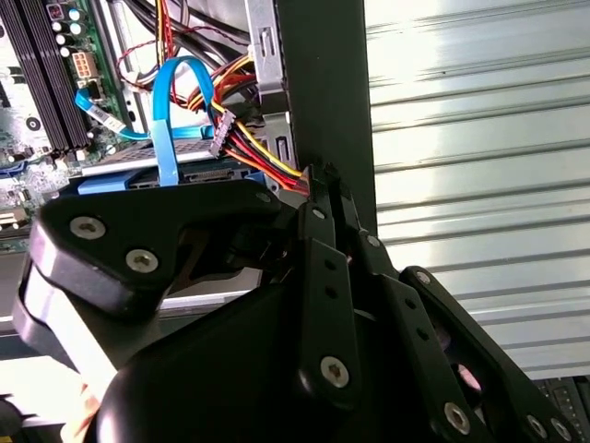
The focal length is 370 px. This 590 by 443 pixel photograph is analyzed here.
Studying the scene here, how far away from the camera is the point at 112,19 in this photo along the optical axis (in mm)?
295

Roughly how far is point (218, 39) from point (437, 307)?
0.837 feet

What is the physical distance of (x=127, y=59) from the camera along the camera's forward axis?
1.009 feet

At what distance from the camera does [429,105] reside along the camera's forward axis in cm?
32.8

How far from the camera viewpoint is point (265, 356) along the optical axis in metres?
0.070

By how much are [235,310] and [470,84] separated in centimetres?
32.7

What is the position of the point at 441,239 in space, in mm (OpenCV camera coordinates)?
(154, 21, 381)

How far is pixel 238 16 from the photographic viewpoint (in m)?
0.297

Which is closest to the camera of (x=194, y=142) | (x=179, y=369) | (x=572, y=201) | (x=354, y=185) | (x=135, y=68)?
(x=179, y=369)

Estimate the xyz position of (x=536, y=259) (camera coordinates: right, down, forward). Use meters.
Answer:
(0.260, 0.043, 0.388)

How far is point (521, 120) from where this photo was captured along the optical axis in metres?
0.331

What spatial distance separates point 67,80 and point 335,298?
32.1 centimetres

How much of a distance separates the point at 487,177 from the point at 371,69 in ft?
0.507

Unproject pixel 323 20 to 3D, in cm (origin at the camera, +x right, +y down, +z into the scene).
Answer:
(1.2, -8.2, 14.9)

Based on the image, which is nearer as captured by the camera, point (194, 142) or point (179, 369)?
point (179, 369)

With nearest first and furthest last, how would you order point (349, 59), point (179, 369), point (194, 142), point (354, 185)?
point (179, 369)
point (349, 59)
point (354, 185)
point (194, 142)

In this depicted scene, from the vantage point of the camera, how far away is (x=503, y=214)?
0.369 metres

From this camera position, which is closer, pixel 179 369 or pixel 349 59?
pixel 179 369

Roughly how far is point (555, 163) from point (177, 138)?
34.5cm

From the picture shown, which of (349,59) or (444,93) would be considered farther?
(444,93)

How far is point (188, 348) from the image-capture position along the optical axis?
0.064 meters

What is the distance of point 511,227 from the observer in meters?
0.374

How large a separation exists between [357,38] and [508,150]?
26.1 cm
